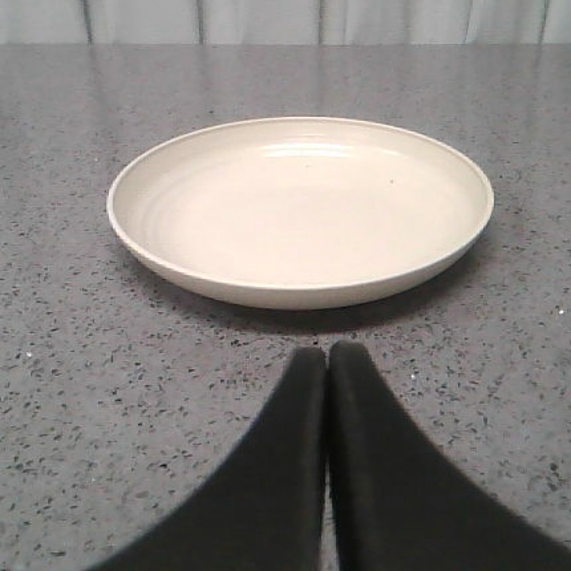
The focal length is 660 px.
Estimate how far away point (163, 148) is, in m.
0.387
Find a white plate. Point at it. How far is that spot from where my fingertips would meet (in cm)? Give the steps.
Where the fingertips would meet: pixel (324, 391), depth ~ 12.0 cm
White plate: pixel (284, 213), depth ~ 36.4 cm
Ahead = object depth - fingertip depth = 36.4 - 12.0 = 24.4 cm
Right of the fingertips ~ -2.1 cm
Down from the fingertips ~ -3.7 cm
Distance = sqrt(ahead**2 + right**2 + down**2) = sqrt(24.4**2 + (-2.1)**2 + (-3.7)**2) = 24.8 cm
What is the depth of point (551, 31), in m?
0.732
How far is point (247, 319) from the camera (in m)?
0.289
